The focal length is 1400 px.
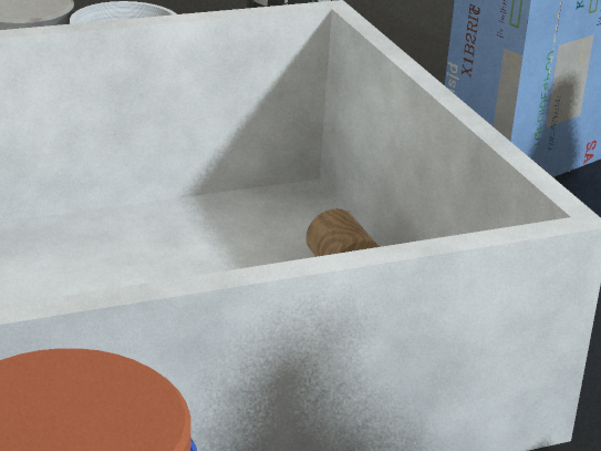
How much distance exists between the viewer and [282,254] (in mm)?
822

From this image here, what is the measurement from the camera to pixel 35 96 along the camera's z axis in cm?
80.6

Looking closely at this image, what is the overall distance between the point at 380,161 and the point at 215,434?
26.7cm

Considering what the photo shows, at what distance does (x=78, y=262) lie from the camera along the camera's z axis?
800 mm

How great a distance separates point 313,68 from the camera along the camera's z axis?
2.848 feet

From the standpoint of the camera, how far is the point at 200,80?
84.2 centimetres

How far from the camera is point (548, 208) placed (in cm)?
65.1

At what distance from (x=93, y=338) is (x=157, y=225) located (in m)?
0.296

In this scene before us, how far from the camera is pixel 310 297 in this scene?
0.582 metres

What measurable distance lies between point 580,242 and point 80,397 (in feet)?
0.885

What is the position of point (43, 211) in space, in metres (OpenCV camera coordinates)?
(-0.156, -0.009, 0.843)

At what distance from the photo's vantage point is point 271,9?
33.31 inches

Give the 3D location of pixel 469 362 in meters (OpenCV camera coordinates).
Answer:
(0.077, 0.062, 0.635)

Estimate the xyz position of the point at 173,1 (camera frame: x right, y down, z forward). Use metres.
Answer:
(-0.109, -0.192, 1.191)

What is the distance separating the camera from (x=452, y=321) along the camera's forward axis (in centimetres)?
61.9
